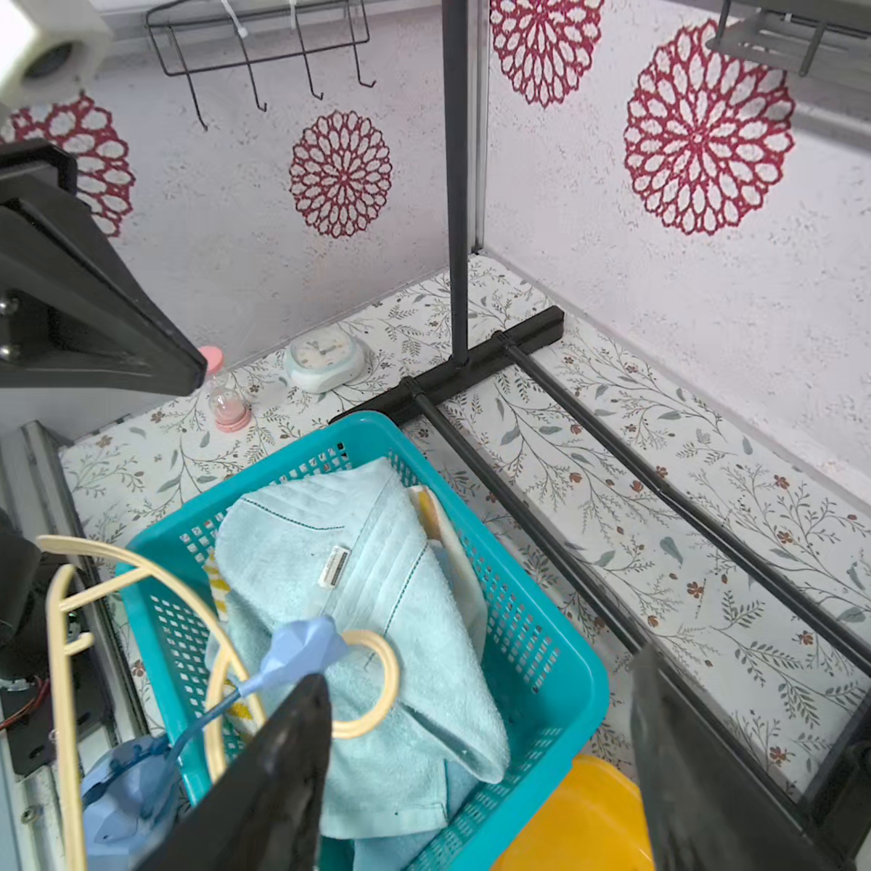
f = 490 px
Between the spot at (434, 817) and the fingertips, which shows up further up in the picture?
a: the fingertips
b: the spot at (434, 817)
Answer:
a
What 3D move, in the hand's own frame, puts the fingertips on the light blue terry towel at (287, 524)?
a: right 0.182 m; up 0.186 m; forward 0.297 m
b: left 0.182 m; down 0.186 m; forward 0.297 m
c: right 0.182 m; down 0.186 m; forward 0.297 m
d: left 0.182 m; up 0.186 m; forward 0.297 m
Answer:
b
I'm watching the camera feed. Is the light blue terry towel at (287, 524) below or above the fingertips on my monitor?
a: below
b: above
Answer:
b
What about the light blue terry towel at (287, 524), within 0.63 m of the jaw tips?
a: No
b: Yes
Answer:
b
